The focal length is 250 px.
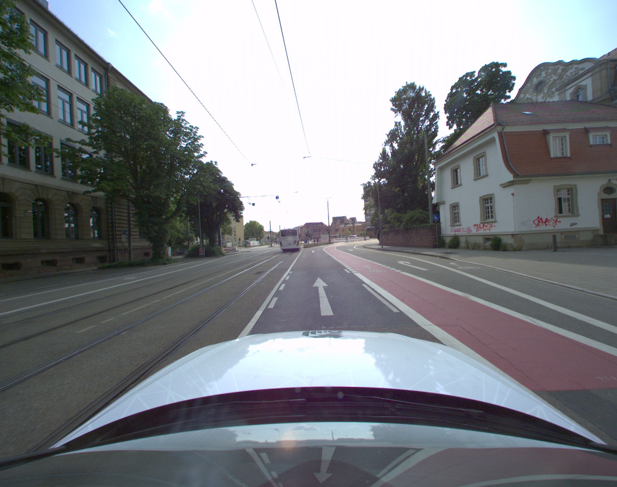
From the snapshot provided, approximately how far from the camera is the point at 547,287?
251 inches

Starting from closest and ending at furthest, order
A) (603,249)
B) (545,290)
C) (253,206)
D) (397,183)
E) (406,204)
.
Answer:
1. (545,290)
2. (603,249)
3. (253,206)
4. (397,183)
5. (406,204)

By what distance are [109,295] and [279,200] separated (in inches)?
666

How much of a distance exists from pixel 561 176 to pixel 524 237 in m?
4.26

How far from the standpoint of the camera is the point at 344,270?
11511mm

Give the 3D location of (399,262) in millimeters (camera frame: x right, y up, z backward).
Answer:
(5140, -1049, -13669)

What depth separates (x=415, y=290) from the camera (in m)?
6.61

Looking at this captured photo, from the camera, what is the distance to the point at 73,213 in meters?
21.4

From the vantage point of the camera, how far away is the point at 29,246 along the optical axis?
17.8 metres

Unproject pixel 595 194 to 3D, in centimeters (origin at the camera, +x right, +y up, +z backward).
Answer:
(1770, 296, -1434)

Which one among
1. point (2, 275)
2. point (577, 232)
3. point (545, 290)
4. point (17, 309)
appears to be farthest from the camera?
point (2, 275)

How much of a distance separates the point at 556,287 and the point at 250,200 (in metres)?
23.6

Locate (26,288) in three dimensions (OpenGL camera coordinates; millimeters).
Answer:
(-13680, -2119, -12671)

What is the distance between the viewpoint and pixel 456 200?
67.0 feet

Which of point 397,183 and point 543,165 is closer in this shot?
point 543,165

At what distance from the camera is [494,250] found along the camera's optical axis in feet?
49.7

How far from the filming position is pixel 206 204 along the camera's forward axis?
33276 mm

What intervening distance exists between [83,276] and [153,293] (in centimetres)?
1216

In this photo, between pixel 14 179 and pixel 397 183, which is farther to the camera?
pixel 397 183

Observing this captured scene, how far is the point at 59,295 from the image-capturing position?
970cm

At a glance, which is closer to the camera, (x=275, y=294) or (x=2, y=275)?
(x=275, y=294)

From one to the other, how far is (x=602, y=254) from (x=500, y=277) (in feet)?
22.5

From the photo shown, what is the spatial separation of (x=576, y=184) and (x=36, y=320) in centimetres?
2481
